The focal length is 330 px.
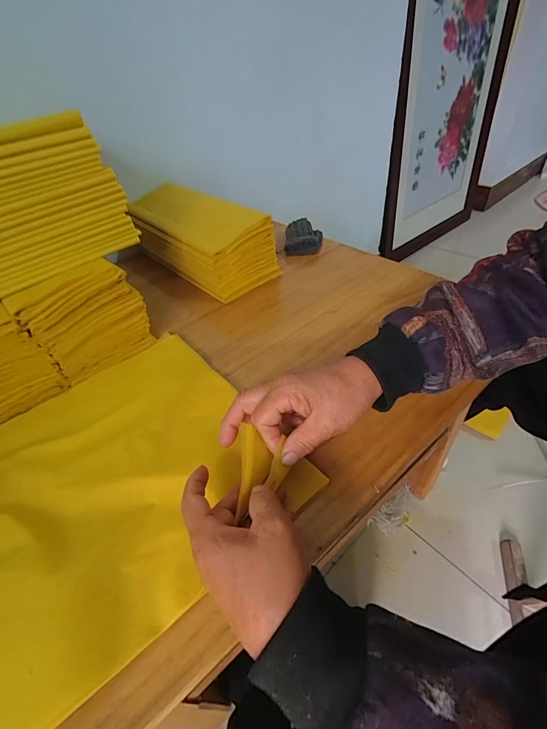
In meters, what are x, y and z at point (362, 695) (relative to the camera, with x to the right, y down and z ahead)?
(0.040, 0.150, 0.152)

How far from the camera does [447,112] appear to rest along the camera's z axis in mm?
1276

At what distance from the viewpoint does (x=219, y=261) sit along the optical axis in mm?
490

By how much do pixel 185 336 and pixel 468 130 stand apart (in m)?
1.636

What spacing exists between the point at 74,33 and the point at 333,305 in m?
0.423

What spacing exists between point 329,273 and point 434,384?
33.1 centimetres

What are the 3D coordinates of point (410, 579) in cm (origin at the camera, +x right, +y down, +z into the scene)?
(26.1, 41.0, 63.8)

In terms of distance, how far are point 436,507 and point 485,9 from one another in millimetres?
1651

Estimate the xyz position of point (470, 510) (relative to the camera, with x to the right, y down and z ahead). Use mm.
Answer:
(415, 307, 705)

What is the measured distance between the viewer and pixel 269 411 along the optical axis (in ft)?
0.903

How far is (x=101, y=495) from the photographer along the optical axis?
29.5cm

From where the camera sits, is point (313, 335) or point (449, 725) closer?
point (449, 725)

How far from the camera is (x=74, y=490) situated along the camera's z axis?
0.305 meters

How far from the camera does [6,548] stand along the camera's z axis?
26.6 cm

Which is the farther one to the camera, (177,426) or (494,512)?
(494,512)

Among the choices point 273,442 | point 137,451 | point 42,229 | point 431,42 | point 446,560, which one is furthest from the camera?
point 431,42

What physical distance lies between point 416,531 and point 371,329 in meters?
0.482

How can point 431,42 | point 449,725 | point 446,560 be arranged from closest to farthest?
1. point 449,725
2. point 446,560
3. point 431,42

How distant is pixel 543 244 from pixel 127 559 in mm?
412

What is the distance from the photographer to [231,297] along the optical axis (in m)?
0.536

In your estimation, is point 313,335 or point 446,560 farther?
point 446,560

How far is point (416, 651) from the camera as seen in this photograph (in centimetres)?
17.0

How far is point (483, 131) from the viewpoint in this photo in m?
1.484
